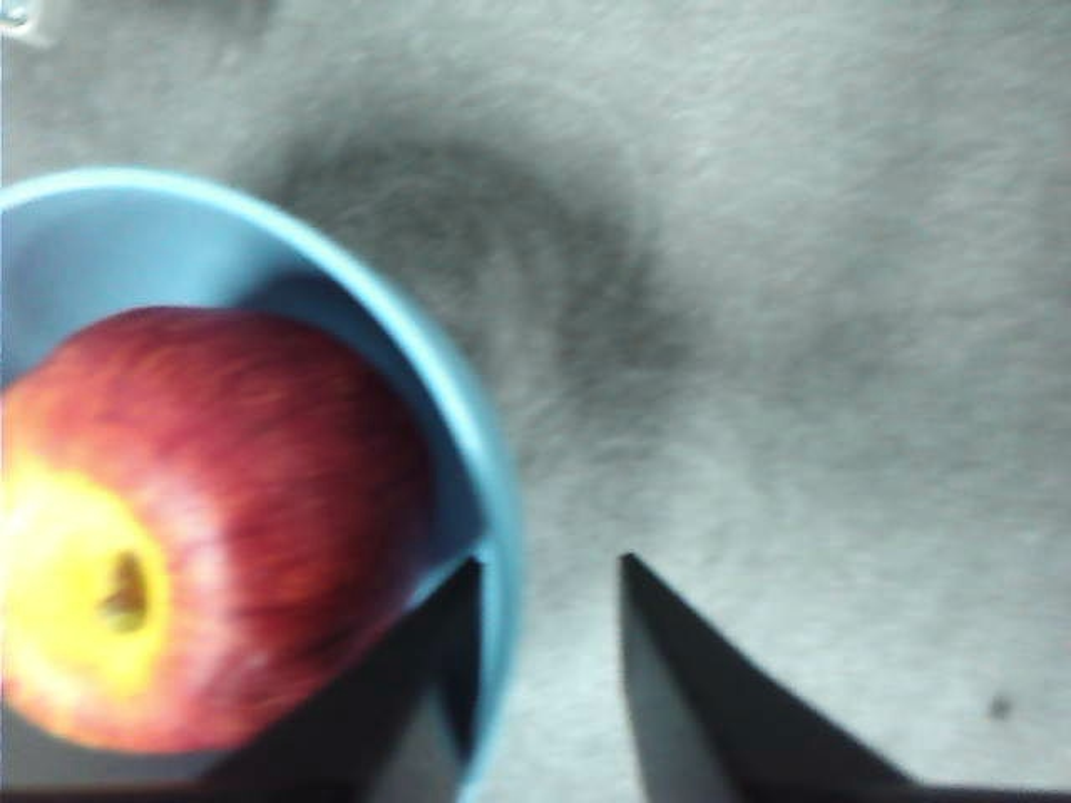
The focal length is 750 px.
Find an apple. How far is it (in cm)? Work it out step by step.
Position in the image: (218, 475)
Edges: (212, 747), (218, 309)
Apparent size = √((218 − 212)² + (747 − 309)²) = 438 px
True size ≈ 6.3 cm
Distance from the camera = focal length × true size ÷ apparent size = 750 × 6.3 ÷ 438 = 10.8 cm
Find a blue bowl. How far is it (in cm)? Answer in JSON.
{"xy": [102, 241], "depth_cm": 12.0}
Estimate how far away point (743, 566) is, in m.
0.148
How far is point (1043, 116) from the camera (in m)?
0.128
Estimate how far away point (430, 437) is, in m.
0.143
